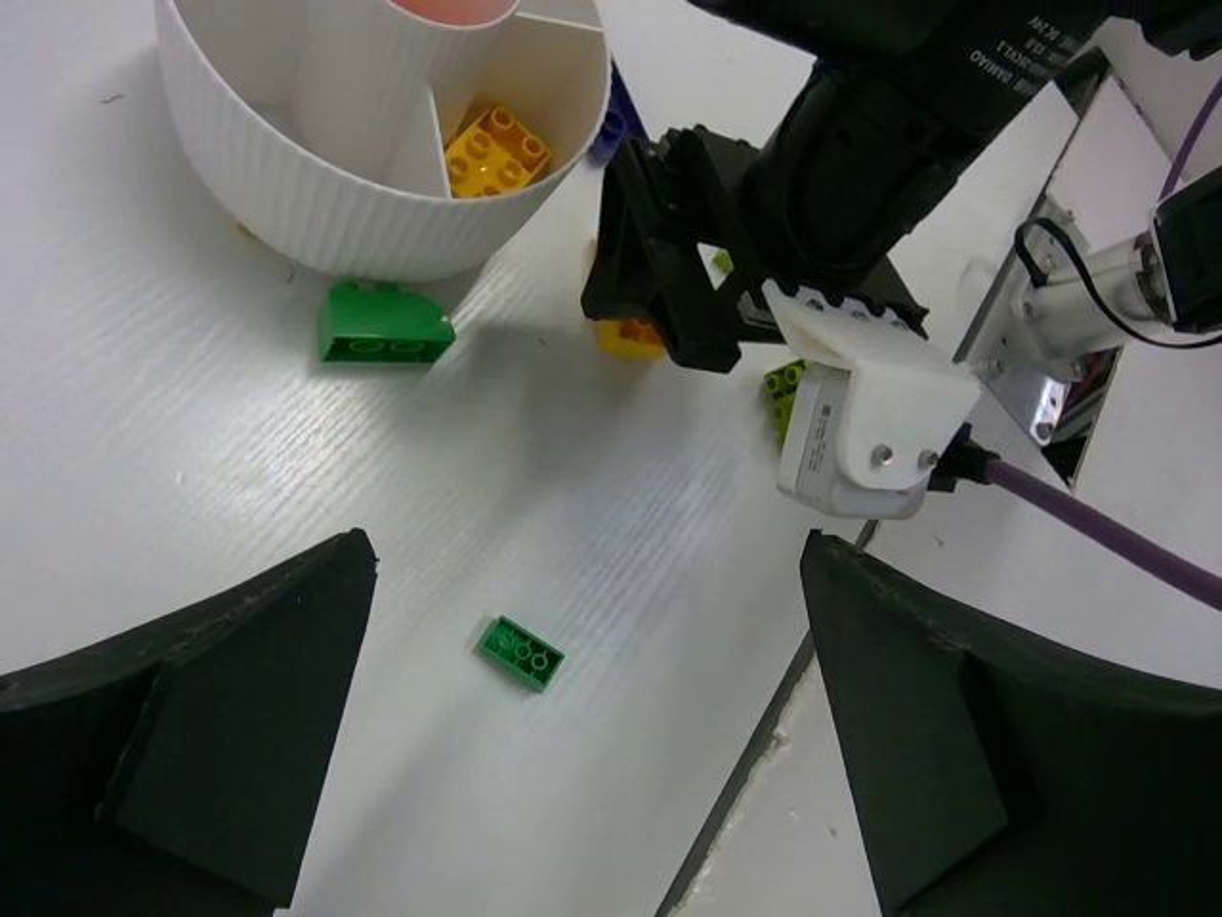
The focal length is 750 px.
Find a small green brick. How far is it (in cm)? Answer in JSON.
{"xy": [510, 644], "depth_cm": 30.4}
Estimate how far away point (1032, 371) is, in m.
0.524
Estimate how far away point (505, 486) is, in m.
0.327
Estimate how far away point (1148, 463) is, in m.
0.574
